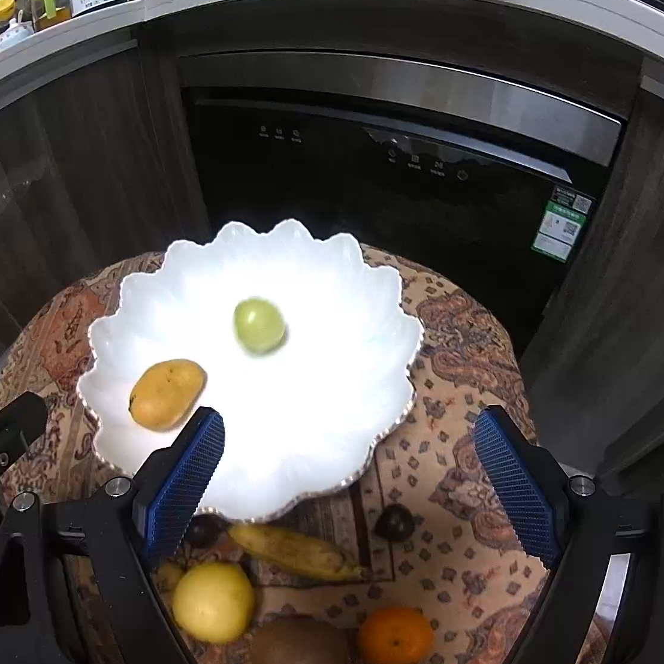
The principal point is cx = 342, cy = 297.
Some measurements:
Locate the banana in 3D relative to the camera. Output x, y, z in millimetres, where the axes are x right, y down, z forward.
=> (-35, 160, 206)
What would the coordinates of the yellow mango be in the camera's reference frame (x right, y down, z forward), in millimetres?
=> (-148, 69, 268)
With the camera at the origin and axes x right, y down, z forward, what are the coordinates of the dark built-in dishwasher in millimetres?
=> (63, -151, 408)
